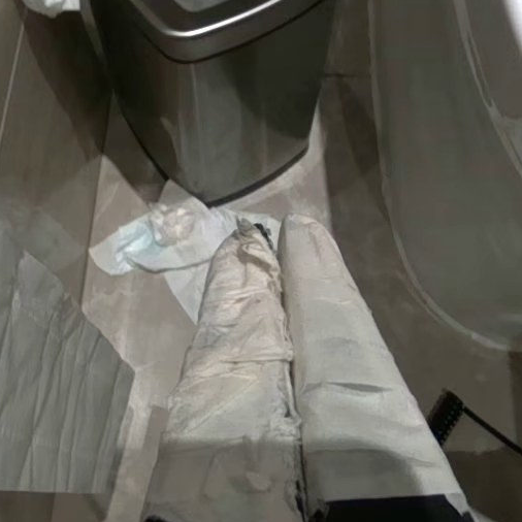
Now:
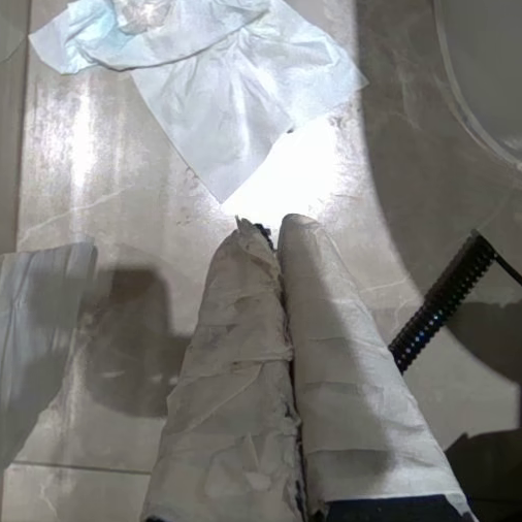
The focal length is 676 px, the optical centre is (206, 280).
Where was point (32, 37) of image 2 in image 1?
[91, 250]
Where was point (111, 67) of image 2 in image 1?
[149, 270]
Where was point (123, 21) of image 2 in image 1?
[159, 236]
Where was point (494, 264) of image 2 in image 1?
[464, 415]
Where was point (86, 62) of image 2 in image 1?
[130, 266]
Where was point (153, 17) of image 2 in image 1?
[181, 232]
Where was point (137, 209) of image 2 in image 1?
[167, 376]
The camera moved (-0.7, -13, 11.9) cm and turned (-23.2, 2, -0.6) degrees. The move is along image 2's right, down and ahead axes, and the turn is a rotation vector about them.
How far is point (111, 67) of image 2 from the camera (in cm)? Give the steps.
Same point in image 1: (149, 270)
Lens distortion: small
Corrected for the turn = (149, 270) rotated by (23.2, -2, 0.6) degrees = (120, -23)
Parallax in y = -23 - 67 = -90 px
Pixels from centre = -23 - 280 = -303 px
Depth = (focal length * move down - pixels from centre * move ahead) / parallax = (676 * (-13) - (-303) * 11.9) / (-90) = (-8788 - (-3605.7)) / (-90) = -5182.3 / (-90) = 57.6 cm
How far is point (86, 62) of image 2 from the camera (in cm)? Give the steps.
Same point in image 1: (130, 266)
Lens distortion: small
Corrected for the turn = (130, 266) rotated by (23.2, -2, 0.6) degrees = (99, -28)
Parallax in y = -28 - 62 = -90 px
Pixels from centre = -28 - 280 = -308 px
Depth = (focal length * move down - pixels from centre * move ahead) / parallax = (676 * (-13) - (-308) * 11.9) / (-90) = (-8788 - (-3665.2)) / (-90) = -5122.8 / (-90) = 56.9 cm
